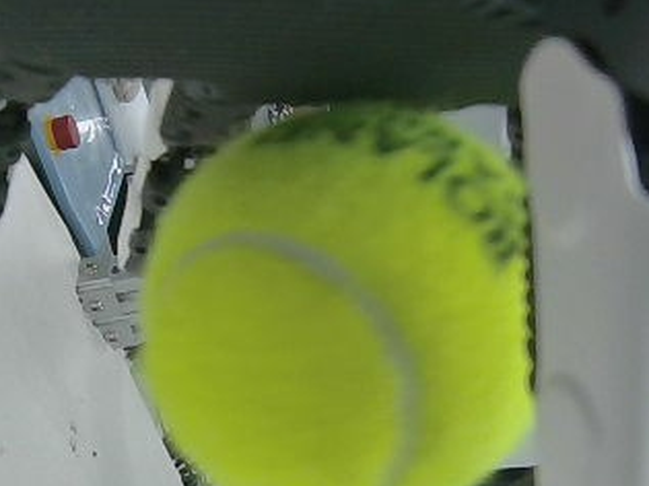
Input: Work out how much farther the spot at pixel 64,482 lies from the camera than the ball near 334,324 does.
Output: ~45.7 centimetres
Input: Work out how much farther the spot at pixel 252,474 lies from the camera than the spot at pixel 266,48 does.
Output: ~2.1 centimetres
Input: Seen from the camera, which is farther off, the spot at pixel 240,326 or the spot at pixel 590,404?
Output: the spot at pixel 240,326
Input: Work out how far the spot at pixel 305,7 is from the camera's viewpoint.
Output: ~9.2 centimetres
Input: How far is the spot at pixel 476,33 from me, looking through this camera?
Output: ~9.6 centimetres
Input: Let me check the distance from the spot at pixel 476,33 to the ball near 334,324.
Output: ~3.5 centimetres
